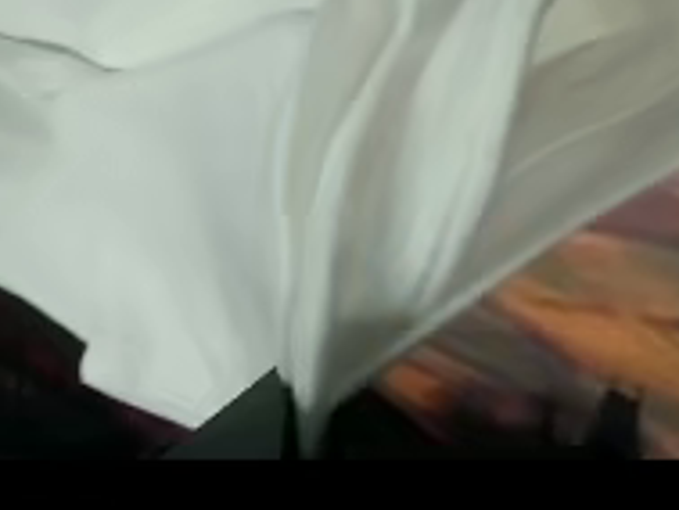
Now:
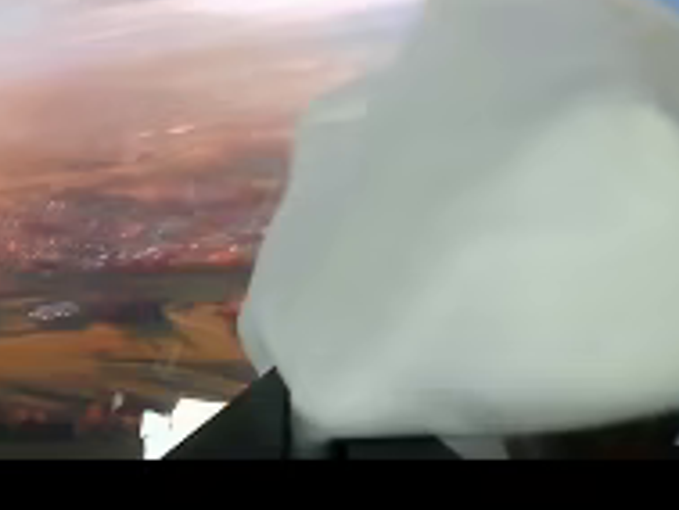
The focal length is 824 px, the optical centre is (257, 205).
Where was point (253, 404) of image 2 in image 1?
on the gripper
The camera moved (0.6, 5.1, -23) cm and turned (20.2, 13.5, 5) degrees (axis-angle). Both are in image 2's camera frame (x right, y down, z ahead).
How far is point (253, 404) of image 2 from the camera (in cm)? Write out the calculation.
Same point in image 1: it moves with the camera, so can't triangulate
Depth by eye ≈ 16.2 cm
